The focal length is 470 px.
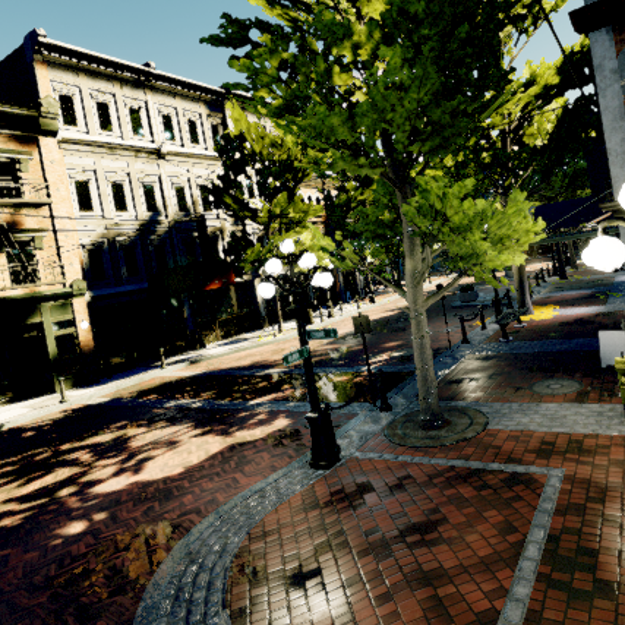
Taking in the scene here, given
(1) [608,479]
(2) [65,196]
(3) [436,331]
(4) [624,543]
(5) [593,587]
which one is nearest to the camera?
(5) [593,587]

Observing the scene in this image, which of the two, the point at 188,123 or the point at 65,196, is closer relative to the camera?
the point at 65,196

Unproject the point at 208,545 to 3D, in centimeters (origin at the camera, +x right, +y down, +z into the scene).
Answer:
(-129, 295, 652)

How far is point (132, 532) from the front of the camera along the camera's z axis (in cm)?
746

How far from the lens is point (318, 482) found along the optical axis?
741 cm

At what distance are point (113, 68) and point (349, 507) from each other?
23005 mm

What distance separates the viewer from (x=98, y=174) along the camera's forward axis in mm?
21408

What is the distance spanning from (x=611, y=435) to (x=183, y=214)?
22.5 metres

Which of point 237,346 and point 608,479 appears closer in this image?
point 608,479

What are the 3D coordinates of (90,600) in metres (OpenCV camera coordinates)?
(-2.51, 3.28, 6.07)

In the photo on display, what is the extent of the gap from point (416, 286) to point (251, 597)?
5.06 m

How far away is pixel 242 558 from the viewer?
240 inches

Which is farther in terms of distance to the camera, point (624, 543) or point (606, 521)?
point (606, 521)

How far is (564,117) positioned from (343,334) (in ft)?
41.1

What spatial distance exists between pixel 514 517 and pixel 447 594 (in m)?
1.40

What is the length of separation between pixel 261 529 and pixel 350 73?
22.5 feet

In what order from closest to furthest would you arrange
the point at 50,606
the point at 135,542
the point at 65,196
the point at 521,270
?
the point at 50,606, the point at 135,542, the point at 521,270, the point at 65,196

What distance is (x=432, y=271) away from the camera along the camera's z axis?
2193 inches

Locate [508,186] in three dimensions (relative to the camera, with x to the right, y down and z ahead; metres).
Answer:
(6.61, -4.25, 14.80)

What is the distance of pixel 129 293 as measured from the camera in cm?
2213

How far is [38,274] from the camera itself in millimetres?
19119

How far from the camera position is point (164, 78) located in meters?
23.8

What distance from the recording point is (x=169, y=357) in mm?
23689
